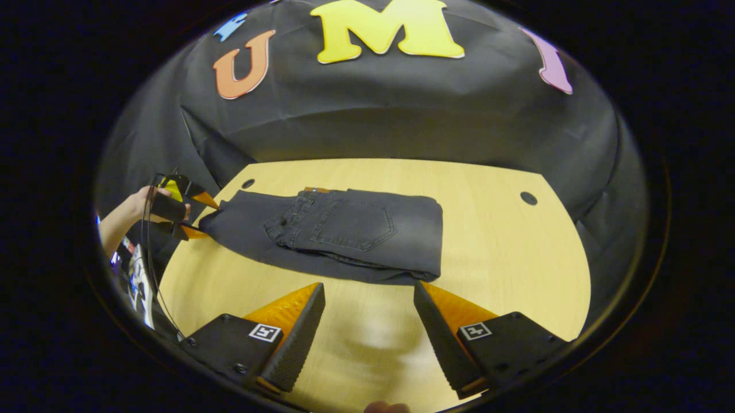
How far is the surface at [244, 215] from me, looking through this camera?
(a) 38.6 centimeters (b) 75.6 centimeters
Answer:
a
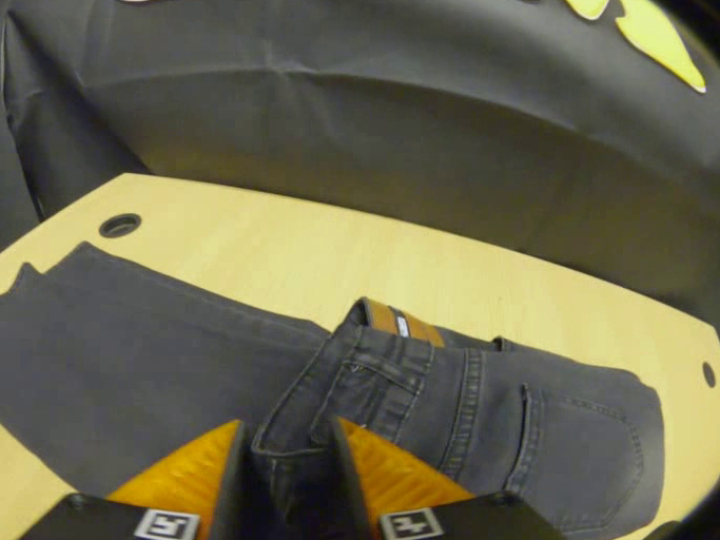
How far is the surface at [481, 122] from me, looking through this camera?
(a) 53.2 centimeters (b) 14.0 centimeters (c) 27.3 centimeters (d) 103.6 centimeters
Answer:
c
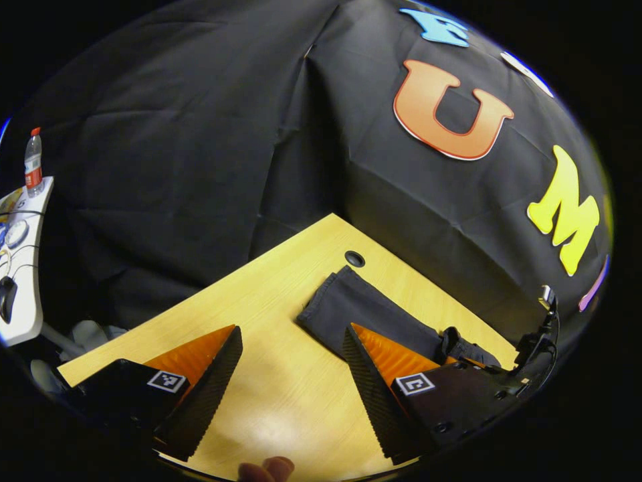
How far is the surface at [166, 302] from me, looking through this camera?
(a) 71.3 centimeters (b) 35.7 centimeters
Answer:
a
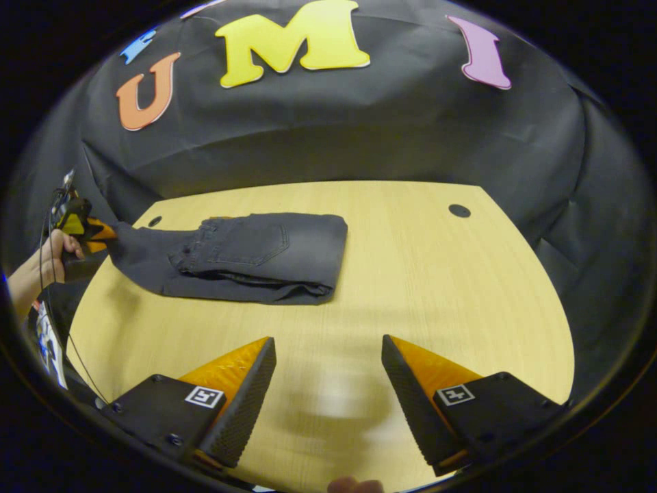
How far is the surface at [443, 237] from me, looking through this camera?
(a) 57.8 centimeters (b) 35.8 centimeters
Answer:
b
